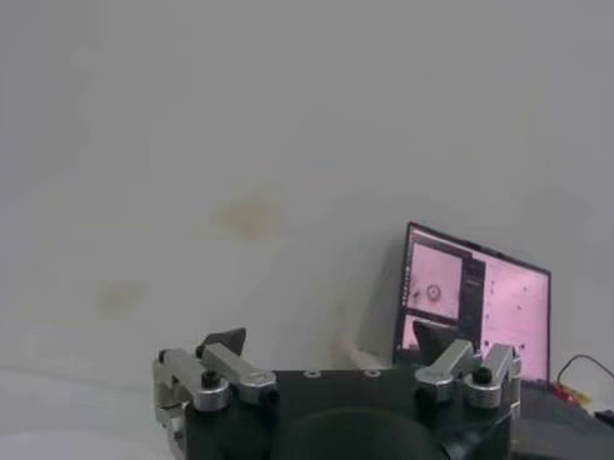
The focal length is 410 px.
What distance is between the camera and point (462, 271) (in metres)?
0.766

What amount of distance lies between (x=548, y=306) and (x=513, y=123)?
1.256 ft

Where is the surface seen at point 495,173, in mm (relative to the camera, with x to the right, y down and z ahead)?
(386, -116, 834)

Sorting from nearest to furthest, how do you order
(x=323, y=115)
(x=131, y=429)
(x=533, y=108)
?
(x=131, y=429) → (x=323, y=115) → (x=533, y=108)

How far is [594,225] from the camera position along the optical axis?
0.898 meters

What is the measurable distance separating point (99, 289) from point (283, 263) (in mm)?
298

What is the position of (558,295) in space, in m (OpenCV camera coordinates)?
(0.545, 0.142, 0.875)

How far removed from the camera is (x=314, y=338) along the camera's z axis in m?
0.742

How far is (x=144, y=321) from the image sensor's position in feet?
2.189

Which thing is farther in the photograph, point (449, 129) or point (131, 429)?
point (449, 129)

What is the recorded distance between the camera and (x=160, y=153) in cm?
67.1

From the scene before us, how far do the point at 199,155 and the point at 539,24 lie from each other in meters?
0.747

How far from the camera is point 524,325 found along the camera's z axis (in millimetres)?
787

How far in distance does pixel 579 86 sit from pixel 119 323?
3.366ft

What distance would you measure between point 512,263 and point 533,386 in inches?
9.27

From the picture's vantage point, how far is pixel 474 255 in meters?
0.787

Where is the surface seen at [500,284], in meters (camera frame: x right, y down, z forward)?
(0.378, 0.106, 0.792)

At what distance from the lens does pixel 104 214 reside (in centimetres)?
65.1

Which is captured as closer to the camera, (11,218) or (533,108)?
(11,218)

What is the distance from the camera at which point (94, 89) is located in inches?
25.49

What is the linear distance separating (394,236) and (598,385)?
1.972 ft

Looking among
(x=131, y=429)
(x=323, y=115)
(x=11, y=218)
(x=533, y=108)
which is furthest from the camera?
(x=533, y=108)

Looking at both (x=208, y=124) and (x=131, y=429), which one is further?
(x=208, y=124)
